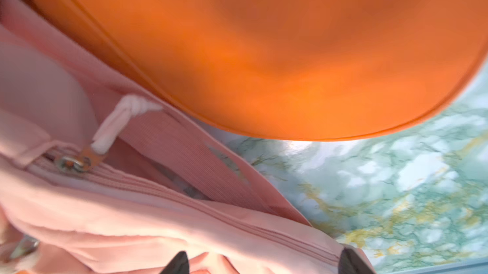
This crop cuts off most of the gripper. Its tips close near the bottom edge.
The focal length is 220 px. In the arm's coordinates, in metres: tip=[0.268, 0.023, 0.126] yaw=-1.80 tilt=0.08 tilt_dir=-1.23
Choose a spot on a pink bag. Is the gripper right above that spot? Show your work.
Pink bag: at (26, 94)
Where the gripper would land: (250, 140)
Offset right in the image ≈ -0.107 m
Offset up in the image ≈ 0.060 m
Image right, in the arm's axes = (cos(yaw), sin(yaw)) = (cos(-1.80), sin(-1.80)) = (-0.227, -0.974)
Image up, in the arm's axes = (-sin(yaw), cos(yaw)) = (0.974, -0.227)
Move = offset right × image right + offset up × image up = -0.107 × (-0.227, -0.974) + 0.060 × (0.974, -0.227) = (0.083, 0.091) m
Target = tip + move = (0.268, 0.023) + (0.083, 0.091) = (0.351, 0.114) m
Length of the move = √(0.083² + 0.091²) = 0.123 m
Lined up (within 0.02 m)? 0.123 ≥ 0.02, so no
